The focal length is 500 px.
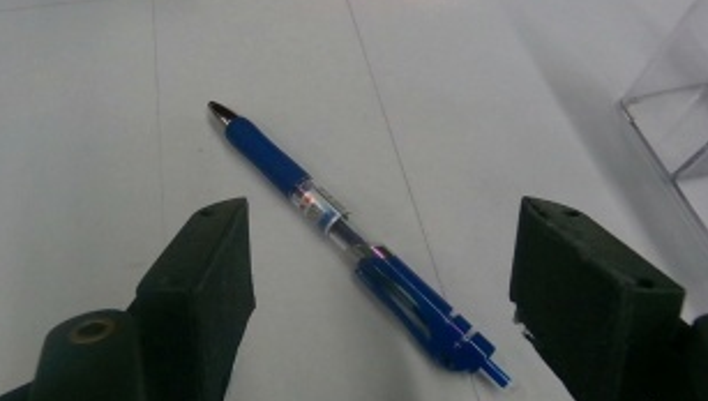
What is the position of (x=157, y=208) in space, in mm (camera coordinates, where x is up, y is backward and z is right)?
(-3, -183, -73)

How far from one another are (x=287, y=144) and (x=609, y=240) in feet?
0.456

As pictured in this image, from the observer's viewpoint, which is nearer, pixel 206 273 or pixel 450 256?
pixel 206 273

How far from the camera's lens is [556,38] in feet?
0.781

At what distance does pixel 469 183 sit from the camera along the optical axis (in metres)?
0.196

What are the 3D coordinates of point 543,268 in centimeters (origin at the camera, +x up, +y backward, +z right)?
(-1.2, -9.0, 3.4)

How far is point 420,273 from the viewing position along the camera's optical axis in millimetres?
176

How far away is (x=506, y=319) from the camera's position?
16.9 cm

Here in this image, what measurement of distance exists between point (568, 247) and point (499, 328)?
0.303 feet

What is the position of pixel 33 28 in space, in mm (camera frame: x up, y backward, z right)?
(79, -225, -147)

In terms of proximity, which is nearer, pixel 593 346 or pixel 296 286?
pixel 593 346

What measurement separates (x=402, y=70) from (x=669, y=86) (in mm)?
104

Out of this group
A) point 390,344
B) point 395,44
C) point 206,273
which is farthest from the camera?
point 395,44

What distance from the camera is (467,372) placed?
0.159 metres

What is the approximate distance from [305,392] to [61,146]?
13.6 cm

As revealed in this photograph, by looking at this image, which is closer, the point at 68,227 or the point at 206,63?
the point at 68,227

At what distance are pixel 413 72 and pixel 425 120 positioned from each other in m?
0.027

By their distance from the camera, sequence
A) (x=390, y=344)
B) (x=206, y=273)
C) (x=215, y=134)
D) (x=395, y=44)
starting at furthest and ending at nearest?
(x=395, y=44) → (x=215, y=134) → (x=390, y=344) → (x=206, y=273)

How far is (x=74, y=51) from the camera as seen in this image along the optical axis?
21.9 centimetres

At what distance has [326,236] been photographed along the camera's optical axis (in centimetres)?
17.9

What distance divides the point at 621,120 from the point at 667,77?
0.088 feet

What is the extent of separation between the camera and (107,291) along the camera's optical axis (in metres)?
0.167

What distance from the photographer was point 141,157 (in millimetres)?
194
